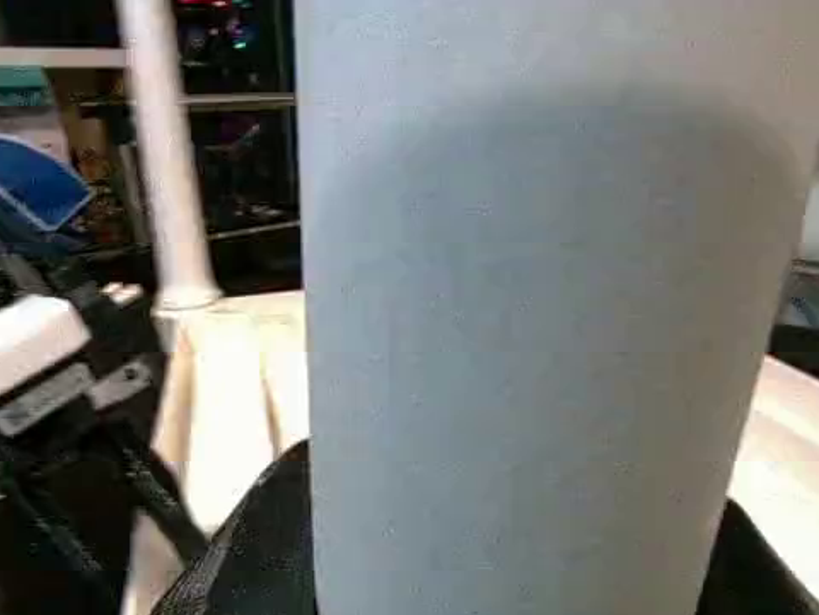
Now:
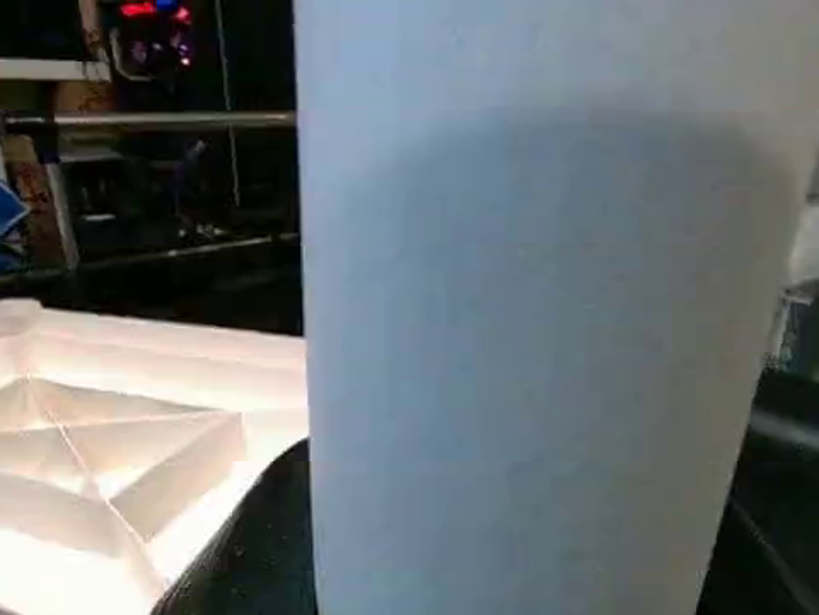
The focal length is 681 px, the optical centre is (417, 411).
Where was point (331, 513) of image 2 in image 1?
on the gripper
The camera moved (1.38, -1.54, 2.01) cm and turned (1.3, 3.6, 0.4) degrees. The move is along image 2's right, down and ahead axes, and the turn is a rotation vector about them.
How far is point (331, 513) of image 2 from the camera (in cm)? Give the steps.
Match in image 1: it moves with the camera, so can't triangulate
Depth ~ 6.3 cm
